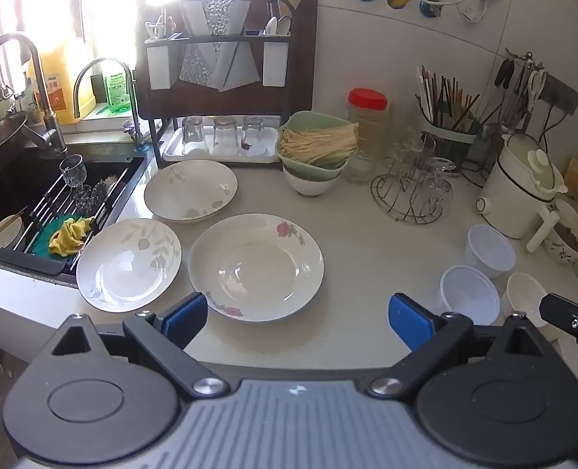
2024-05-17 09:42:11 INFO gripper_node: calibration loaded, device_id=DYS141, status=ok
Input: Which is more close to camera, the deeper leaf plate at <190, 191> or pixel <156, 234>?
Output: pixel <156, 234>
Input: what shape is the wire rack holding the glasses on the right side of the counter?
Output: It's round.
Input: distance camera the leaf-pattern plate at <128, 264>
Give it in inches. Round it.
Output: 15 inches
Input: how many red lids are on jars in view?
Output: just one
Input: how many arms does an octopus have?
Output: eight arms
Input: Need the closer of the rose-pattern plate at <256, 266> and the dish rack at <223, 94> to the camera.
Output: the rose-pattern plate
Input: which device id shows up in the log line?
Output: DYS141
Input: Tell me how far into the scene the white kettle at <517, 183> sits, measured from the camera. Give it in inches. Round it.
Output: 19 inches
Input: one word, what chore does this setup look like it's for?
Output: Dishes
